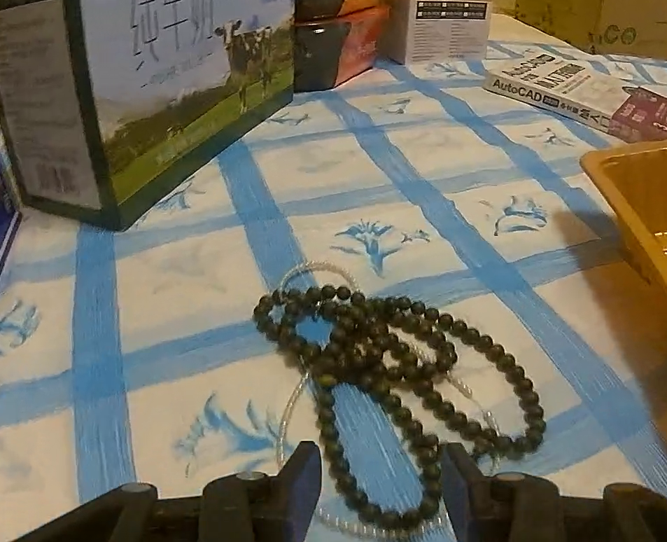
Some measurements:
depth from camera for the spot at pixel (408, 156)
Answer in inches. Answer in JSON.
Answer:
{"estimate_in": 16.3}
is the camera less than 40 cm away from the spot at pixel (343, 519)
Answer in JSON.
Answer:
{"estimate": true}
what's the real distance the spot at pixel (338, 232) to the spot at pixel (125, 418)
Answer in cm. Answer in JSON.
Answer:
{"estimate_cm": 17.4}
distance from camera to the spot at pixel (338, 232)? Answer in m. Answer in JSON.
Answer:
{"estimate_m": 0.330}
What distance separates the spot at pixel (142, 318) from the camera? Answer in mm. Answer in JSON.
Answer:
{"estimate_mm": 272}
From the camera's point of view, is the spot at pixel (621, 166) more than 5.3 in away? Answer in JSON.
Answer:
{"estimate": true}
